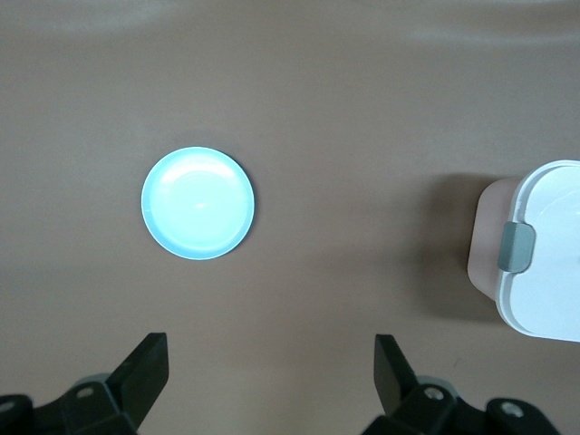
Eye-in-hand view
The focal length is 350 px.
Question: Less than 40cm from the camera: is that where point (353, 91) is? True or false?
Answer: false

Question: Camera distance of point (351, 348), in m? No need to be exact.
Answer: 0.62

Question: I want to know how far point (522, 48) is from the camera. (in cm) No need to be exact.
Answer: 57

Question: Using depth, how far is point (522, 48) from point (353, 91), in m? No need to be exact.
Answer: 0.28

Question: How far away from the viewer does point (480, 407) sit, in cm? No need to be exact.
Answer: 64

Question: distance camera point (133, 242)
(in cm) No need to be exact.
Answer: 60

